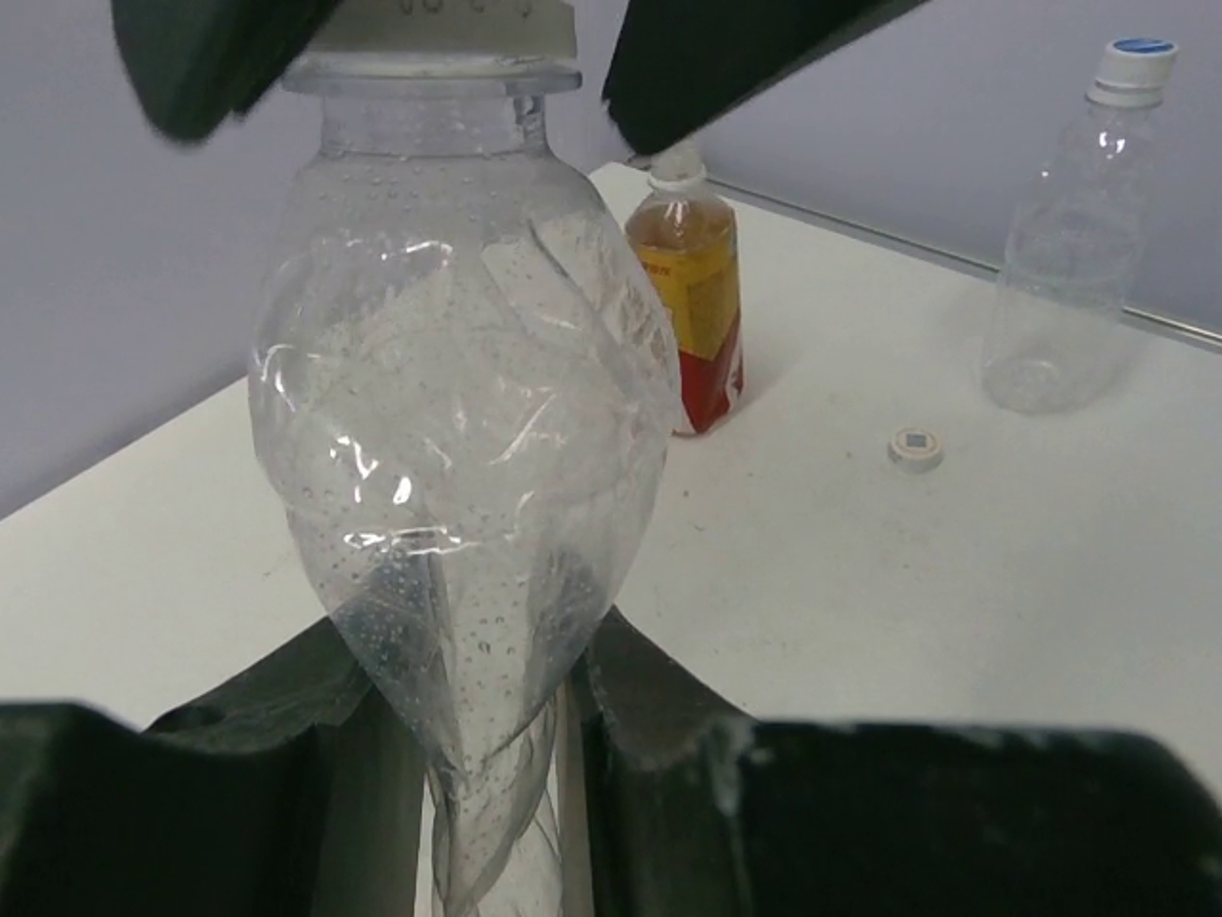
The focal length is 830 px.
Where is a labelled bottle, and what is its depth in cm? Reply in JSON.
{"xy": [1054, 362], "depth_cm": 49.6}
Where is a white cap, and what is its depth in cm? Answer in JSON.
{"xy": [1138, 58], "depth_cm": 38.2}
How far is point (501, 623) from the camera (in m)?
0.083
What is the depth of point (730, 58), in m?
0.121
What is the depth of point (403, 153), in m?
0.084
